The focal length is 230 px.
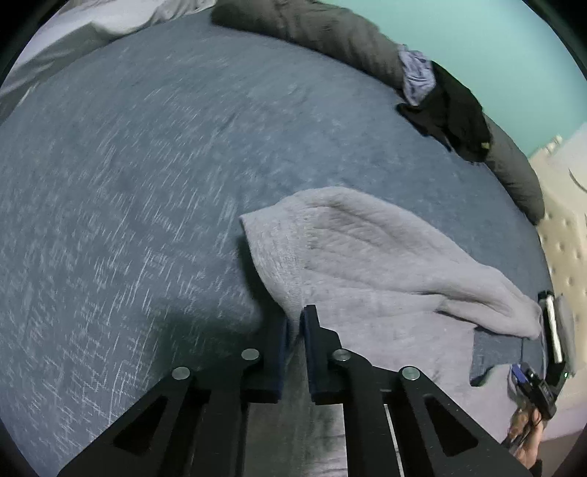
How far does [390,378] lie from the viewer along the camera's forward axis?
0.067 metres

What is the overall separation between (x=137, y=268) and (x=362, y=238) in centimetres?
18.6

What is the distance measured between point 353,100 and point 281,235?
0.430 m

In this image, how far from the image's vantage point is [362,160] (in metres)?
0.306

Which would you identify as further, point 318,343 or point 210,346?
point 210,346

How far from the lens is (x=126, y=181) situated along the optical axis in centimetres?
16.5

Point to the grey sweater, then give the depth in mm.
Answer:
(367, 250), 189 mm

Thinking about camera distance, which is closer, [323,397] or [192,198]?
[323,397]

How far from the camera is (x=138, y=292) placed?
0.138 metres

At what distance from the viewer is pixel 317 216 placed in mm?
173

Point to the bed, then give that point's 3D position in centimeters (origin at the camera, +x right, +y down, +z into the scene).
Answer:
(128, 184), at (-15.5, -6.3, 16.6)

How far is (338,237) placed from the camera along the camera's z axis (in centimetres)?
18.3

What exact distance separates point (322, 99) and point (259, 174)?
0.262 metres

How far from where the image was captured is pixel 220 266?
172mm

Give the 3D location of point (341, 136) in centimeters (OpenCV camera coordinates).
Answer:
(7.6, -17.9, 31.8)

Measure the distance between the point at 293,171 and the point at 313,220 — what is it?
0.101 m

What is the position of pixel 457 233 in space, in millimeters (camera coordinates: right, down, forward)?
(300, -30, 333)

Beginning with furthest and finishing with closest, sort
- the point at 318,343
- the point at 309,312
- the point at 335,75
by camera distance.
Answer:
the point at 335,75, the point at 309,312, the point at 318,343

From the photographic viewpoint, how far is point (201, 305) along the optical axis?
15.5cm
